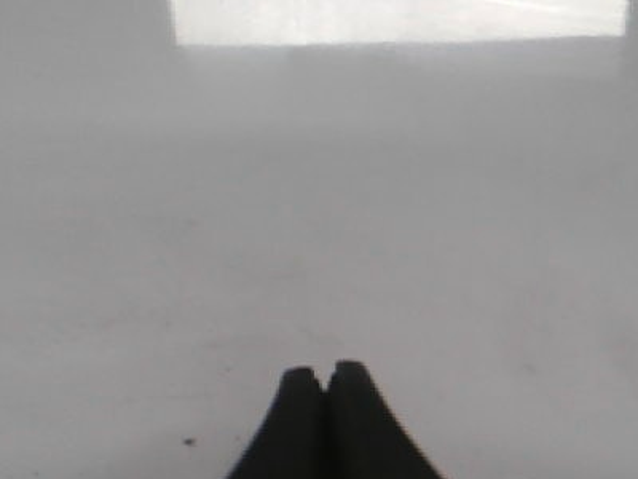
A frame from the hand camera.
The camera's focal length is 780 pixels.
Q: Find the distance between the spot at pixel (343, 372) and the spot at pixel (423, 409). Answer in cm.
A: 5.6 cm.
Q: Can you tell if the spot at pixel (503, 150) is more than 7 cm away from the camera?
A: Yes.
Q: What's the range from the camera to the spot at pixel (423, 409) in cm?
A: 16.0 cm.
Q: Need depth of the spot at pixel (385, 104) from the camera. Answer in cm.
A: 17.0 cm.
